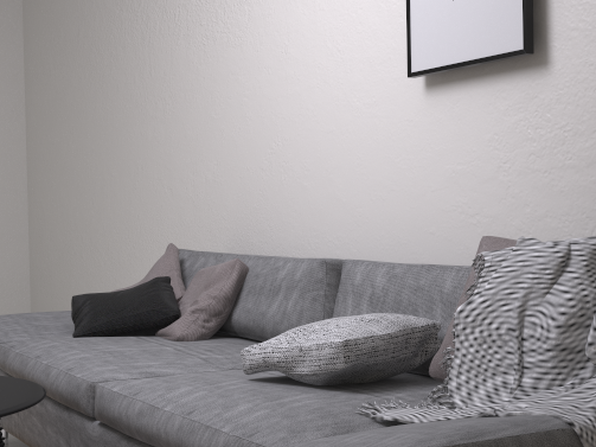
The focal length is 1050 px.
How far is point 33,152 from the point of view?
24.8ft

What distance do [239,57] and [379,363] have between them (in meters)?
2.36

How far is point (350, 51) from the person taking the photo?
12.9ft

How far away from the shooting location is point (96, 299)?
4.07 metres

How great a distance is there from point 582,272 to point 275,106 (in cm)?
232

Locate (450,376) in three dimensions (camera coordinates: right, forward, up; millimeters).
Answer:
(355, 2435, -355)

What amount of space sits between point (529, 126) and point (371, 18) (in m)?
0.93

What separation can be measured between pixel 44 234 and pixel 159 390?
15.8 feet

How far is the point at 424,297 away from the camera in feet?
9.84

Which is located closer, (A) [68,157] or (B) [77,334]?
(B) [77,334]

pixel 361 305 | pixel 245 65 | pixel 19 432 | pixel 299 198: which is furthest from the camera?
pixel 245 65

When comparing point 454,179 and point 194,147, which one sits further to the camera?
point 194,147

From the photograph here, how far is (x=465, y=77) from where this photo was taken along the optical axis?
11.0ft

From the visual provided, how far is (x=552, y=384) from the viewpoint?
2.25 m

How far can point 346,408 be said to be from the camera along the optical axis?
2.37 m

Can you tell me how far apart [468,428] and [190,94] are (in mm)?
3546

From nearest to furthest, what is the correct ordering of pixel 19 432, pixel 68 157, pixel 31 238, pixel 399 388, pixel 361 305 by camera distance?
pixel 399 388
pixel 361 305
pixel 19 432
pixel 68 157
pixel 31 238

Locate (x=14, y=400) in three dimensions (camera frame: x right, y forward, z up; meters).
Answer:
(-0.72, 2.66, -0.45)

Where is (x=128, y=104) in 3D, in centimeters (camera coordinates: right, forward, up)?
(-95, 591, 67)

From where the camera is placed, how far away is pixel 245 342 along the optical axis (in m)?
3.81

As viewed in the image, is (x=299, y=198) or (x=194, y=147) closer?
(x=299, y=198)

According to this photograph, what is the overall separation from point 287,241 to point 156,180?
56.2 inches

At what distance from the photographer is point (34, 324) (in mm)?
4241
